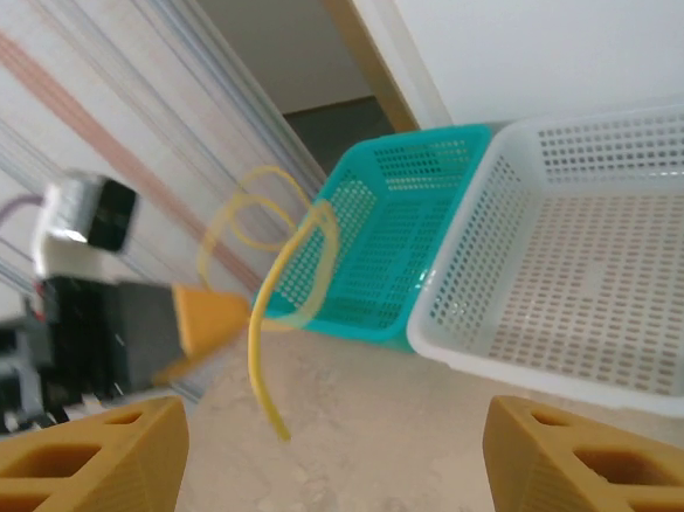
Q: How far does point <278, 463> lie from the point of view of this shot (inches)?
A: 23.3
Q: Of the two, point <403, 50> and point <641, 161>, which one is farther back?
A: point <403, 50>
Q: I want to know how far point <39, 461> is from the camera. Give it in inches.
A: 2.8
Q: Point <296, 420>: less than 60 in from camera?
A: yes
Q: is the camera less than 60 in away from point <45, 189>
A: yes
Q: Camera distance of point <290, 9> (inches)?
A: 102.4
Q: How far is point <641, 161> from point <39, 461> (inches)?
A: 24.8
